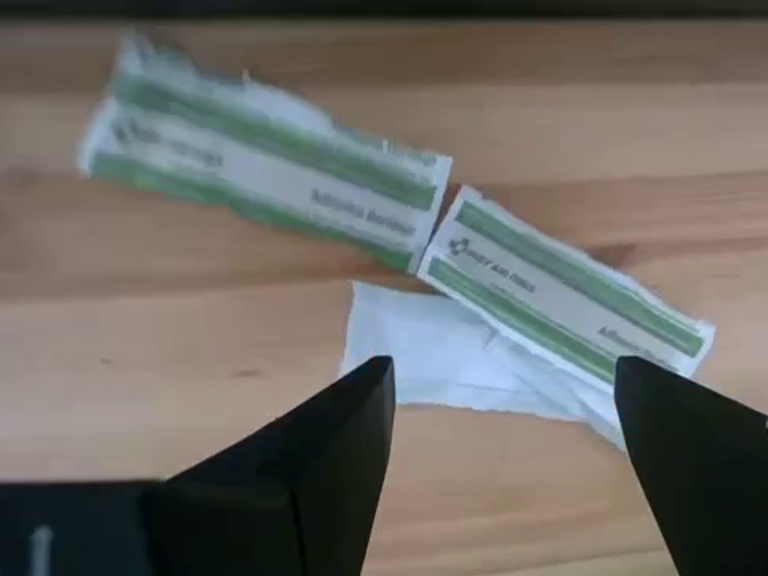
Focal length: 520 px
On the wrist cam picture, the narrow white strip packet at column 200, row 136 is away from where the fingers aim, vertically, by 4.8 centimetres up.
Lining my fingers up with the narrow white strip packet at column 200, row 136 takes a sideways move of 7.4 centimetres to the left.
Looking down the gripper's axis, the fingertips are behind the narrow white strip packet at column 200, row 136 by 3.4 centimetres.
